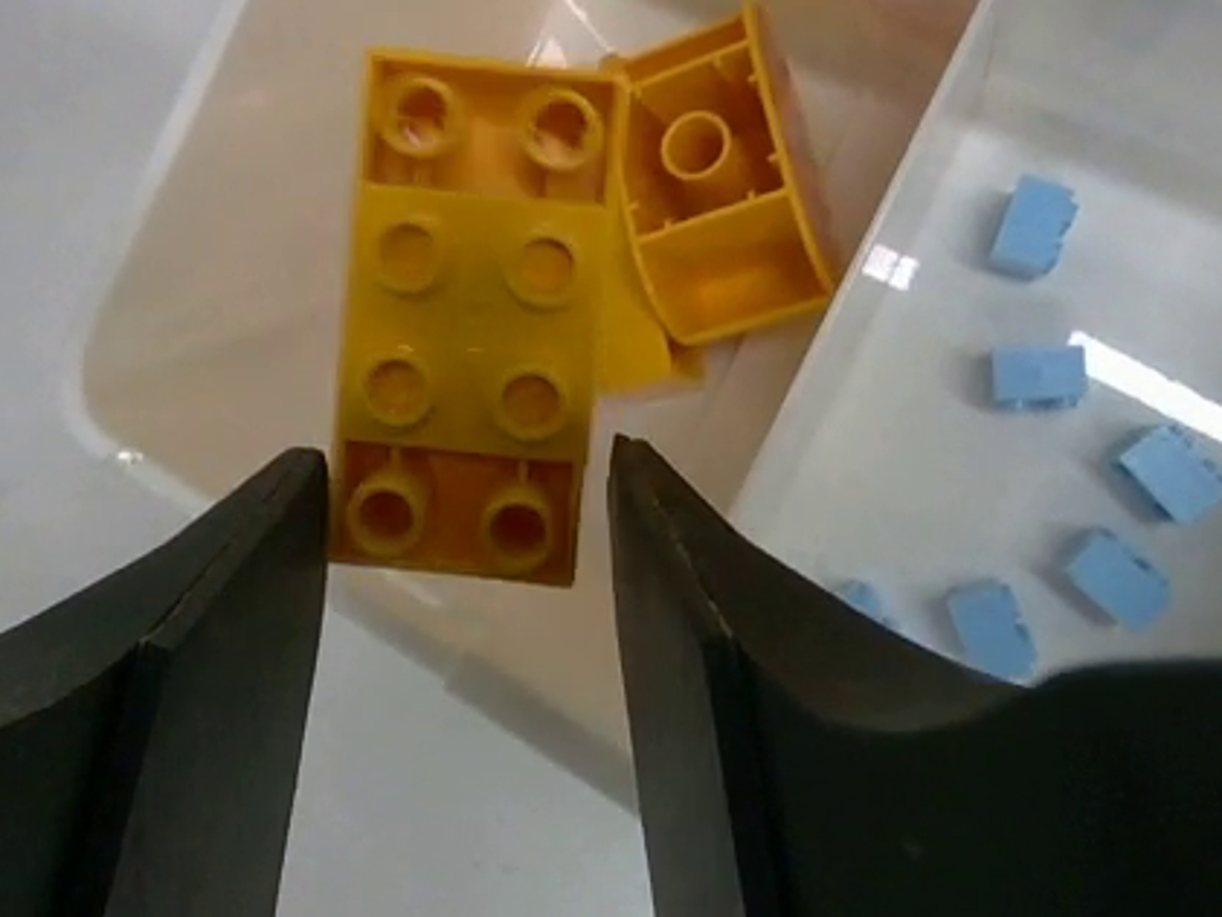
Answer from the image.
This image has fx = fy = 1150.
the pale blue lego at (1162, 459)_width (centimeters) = 1.7
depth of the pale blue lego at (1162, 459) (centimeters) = 20.1
